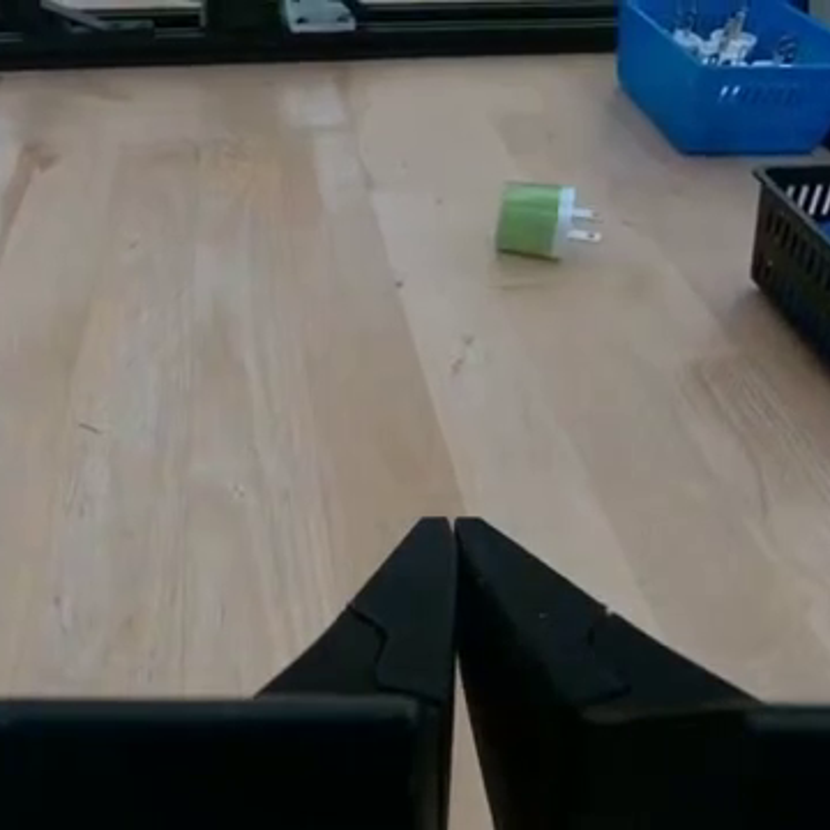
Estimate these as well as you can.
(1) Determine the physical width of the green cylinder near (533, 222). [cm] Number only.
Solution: 3.6
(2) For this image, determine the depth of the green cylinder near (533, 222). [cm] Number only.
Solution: 36.7
